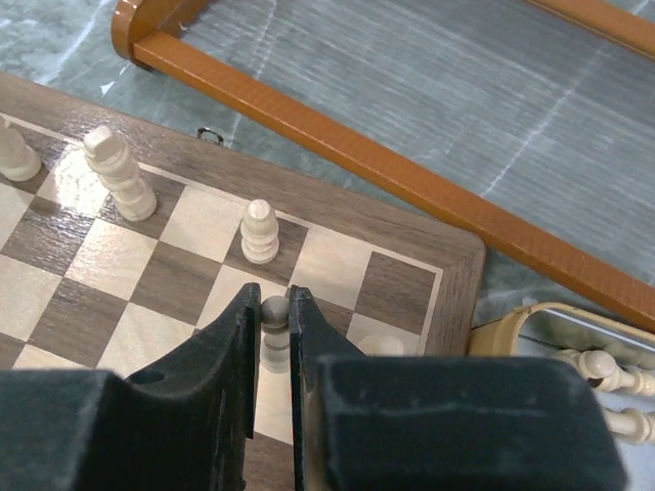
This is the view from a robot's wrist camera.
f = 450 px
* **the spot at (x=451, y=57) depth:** 11 in.
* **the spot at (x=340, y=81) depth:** 10 in.
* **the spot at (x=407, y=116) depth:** 10 in.
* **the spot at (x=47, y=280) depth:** 7 in.
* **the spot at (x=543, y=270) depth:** 9 in.
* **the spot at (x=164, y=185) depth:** 8 in.
